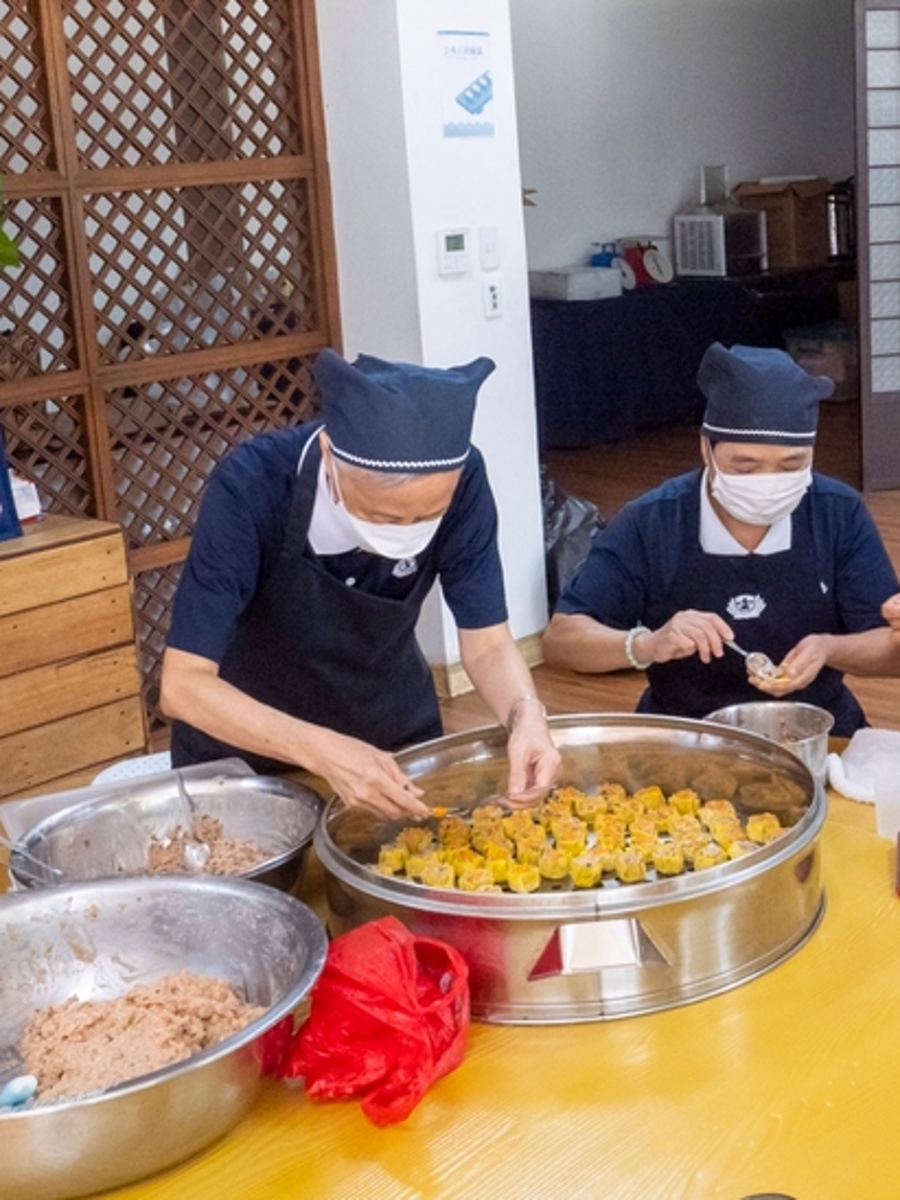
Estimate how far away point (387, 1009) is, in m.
1.677
